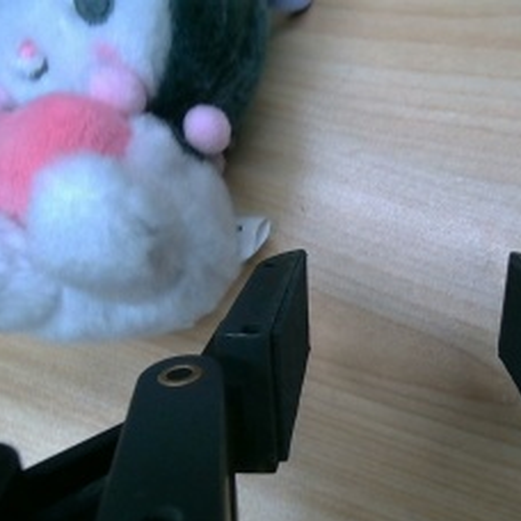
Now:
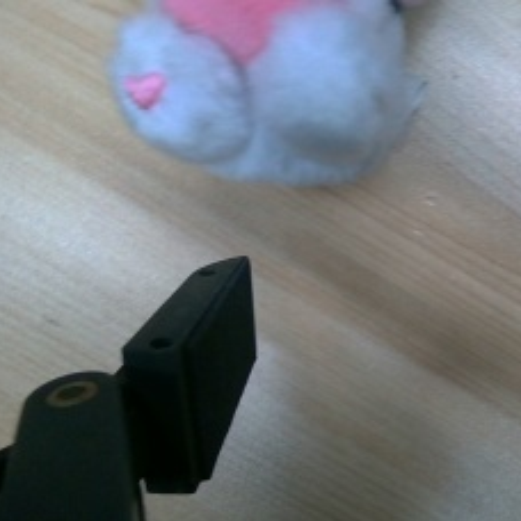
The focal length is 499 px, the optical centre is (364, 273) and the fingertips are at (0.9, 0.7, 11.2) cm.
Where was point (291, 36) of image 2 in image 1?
[47, 186]
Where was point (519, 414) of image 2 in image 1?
out of view
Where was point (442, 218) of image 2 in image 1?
[316, 343]
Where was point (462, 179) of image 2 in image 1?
[328, 300]
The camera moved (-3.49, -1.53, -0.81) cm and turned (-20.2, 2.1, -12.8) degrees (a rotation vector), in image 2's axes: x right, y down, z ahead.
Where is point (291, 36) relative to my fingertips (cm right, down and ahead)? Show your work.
Same point in image 1: (47, 186)
Lens distortion: small
Without the rotation = (47, 186) rotated by (20.2, -2.1, 12.8) degrees = (18, -111)
Parallax in x = 18 - 291 = -273 px
Pixels from centre = 18 - 364 = -346 px
Depth = (focal length * move right - pixels from centre * move ahead) / parallax = (499 * (-3.49) - (-346) * (-0.81)) / (-273) = (-1741.51 - 280.26) / (-273) = -2021.77 / (-273) = 7.4 cm
Right of the camera = (x - centre x) * depth / focal length = (291 - 364) * 7.4 / 499 = -1.1 cm
Down from the camera = (y - centre y) * depth / focal length = (36 - 273) * 7.4 / 499 = -3.5 cm
Offset = (right, down, depth) - fingertips = (-1.1, -3.5, 7.4) - (0.9, 0.7, 11.2) = (-2.0, -4.2, -3.8) cm
If I closed now, would that point be between the fingertips? no
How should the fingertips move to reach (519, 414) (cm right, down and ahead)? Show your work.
Same point in image 1: out of view, so can't triangulate
Depth: about 13.1 cm
Right of the camera = (x - centre x) * depth / focal length = (519 - 364) * 13.1 / 499 = 4.1 cm
Down from the camera = (y - centre y) * depth / focal length = (414 - 273) * 13.1 / 499 = 3.7 cm
Offset = (right, down, depth) - fingertips = (4.1, 3.7, 13.1) - (0.9, 0.7, 11.2) = (3.2, 3.0, 1.9) cm
If I closed now, would that point be between the fingertips? no
